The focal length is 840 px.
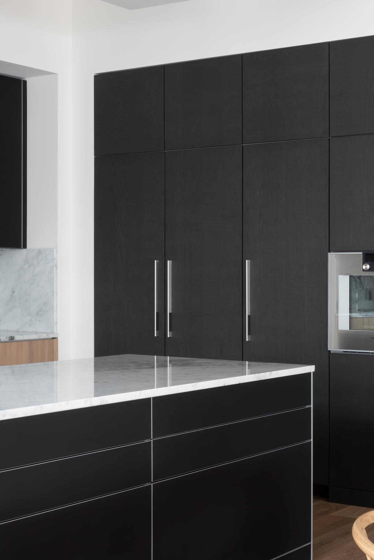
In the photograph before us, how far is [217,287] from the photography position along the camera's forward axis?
524cm

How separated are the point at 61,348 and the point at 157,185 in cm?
136

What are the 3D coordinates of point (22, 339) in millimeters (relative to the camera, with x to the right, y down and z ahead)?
(-1102, 400, 5648)

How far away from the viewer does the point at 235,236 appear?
5168 mm

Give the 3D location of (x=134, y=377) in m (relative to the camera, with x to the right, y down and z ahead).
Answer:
(-0.20, 0.37, 3.14)

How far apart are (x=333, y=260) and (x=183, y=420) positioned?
6.81ft

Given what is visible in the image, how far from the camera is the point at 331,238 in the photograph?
15.8 feet

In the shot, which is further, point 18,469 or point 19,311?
point 19,311

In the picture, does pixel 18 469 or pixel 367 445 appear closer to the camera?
pixel 18 469

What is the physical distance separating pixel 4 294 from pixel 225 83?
225 cm

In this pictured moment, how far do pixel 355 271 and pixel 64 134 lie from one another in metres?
2.35

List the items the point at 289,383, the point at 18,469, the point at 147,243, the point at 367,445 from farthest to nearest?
the point at 147,243 → the point at 367,445 → the point at 289,383 → the point at 18,469

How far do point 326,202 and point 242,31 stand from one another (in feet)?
3.99

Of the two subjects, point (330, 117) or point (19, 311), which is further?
point (19, 311)

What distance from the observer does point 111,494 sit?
2.74 meters

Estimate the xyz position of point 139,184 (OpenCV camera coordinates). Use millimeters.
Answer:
(-315, -630, 5556)

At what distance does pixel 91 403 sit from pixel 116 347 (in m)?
3.06

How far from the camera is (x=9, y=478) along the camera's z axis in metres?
2.43

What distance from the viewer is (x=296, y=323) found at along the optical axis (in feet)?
16.2

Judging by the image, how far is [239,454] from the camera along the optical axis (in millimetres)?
3264

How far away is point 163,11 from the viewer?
217 inches

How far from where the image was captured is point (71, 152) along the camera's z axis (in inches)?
234

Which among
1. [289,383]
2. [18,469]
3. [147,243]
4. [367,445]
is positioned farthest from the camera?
[147,243]
